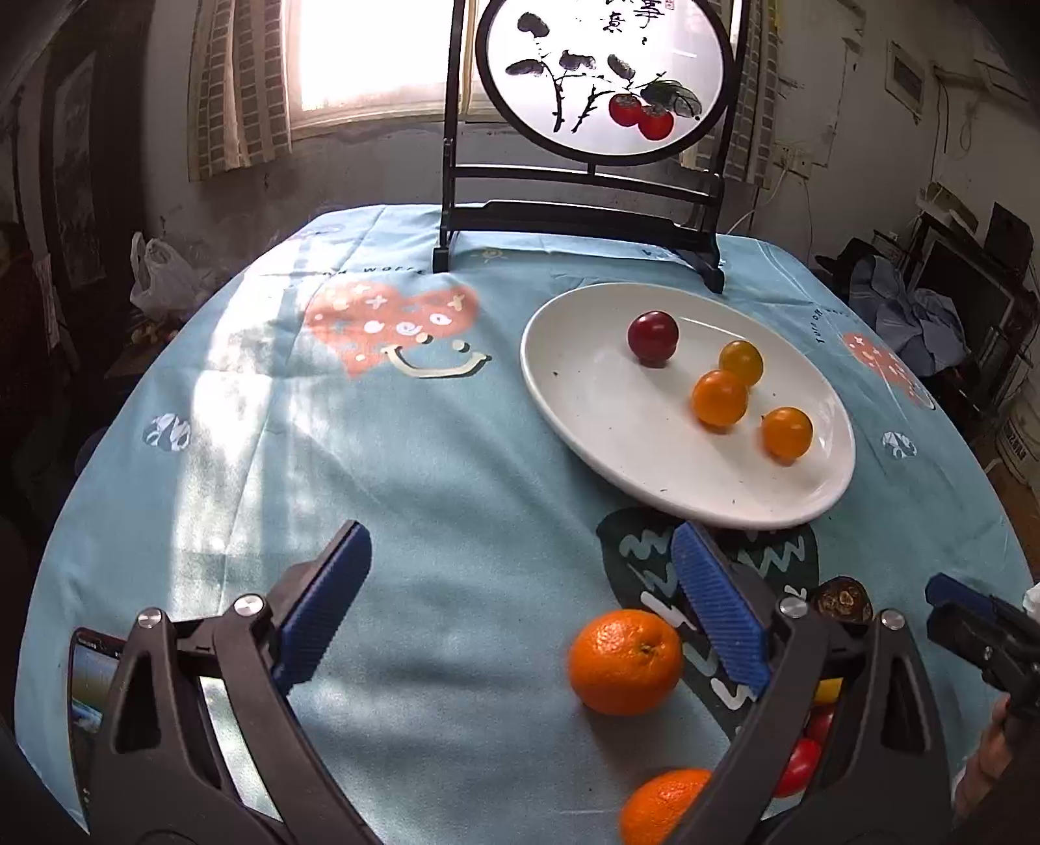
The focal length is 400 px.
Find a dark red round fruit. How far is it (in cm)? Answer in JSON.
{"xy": [651, 333], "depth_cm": 28.1}
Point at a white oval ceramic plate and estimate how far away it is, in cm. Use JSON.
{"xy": [626, 415], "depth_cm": 25.7}
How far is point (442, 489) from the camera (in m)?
0.208
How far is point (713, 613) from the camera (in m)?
0.082
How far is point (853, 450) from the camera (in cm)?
20.2
